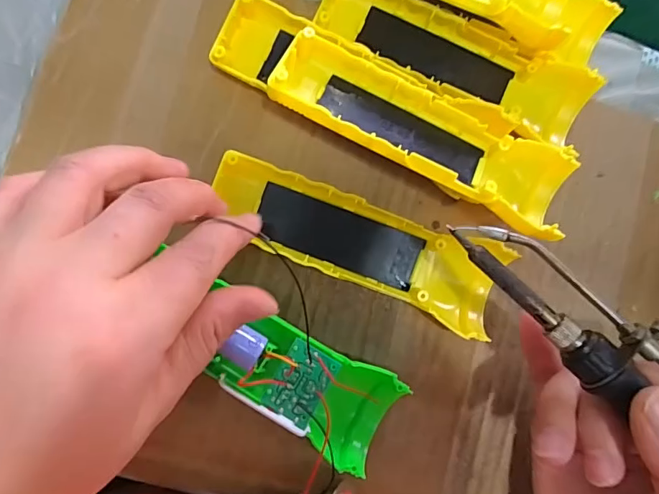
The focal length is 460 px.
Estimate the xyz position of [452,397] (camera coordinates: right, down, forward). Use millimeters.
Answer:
(69, 85, 263)

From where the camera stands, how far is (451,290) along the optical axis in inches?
10.53

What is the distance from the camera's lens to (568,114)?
0.935 ft

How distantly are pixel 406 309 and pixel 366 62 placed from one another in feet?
0.45

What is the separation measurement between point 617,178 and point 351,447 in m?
0.23

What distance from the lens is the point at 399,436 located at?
0.26 metres

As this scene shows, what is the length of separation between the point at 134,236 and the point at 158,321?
3.0 cm

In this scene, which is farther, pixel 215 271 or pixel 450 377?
pixel 450 377

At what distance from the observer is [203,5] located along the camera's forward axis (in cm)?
25.4

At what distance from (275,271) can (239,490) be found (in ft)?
0.39

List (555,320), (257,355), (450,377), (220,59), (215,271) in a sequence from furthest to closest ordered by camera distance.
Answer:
(450,377), (220,59), (257,355), (555,320), (215,271)

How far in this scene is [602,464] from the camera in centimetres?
19.1

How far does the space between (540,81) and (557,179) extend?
6.4cm

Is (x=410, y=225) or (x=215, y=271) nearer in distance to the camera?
(x=215, y=271)

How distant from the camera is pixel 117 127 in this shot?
0.782ft

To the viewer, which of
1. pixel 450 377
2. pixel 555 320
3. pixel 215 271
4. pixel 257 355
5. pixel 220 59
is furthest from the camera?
pixel 450 377

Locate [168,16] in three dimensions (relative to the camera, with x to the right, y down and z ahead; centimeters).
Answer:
(-9.0, -12.8, 25.1)

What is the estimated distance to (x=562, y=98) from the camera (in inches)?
11.09

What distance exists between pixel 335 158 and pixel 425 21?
96 millimetres

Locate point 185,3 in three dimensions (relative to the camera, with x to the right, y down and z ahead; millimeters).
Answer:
(-81, -136, 253)

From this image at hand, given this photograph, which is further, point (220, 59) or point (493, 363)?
point (493, 363)

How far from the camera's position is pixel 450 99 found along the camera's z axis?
24.9 centimetres

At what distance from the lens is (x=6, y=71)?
239mm
